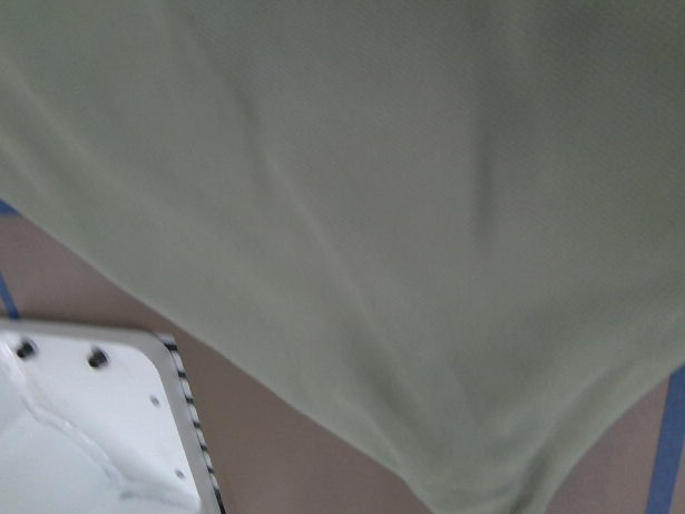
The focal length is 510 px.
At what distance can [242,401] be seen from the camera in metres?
0.33

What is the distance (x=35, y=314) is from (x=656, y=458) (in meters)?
0.39

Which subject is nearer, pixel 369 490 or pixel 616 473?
pixel 616 473

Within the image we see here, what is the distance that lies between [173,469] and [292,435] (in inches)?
5.61

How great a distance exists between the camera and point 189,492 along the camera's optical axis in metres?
0.41

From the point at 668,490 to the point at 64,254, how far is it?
0.36m

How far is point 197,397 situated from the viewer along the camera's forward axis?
348 mm

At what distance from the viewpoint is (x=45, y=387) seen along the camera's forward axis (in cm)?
42.0

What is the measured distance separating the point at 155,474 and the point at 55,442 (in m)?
0.10

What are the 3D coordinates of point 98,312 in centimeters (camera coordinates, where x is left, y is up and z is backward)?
(16.1, -3.7, -34.0)

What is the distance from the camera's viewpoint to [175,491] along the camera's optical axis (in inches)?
16.74

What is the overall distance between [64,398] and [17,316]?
3.34 inches

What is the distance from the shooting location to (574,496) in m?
0.26

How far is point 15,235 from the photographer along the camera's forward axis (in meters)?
0.33

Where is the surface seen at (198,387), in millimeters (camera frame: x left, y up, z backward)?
(96, -87, -342)

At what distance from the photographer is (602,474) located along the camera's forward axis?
24.9 cm

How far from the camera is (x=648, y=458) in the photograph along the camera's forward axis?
23.7 centimetres

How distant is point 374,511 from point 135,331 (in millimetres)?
194

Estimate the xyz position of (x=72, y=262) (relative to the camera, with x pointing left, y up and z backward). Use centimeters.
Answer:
(17.0, -0.4, -32.3)
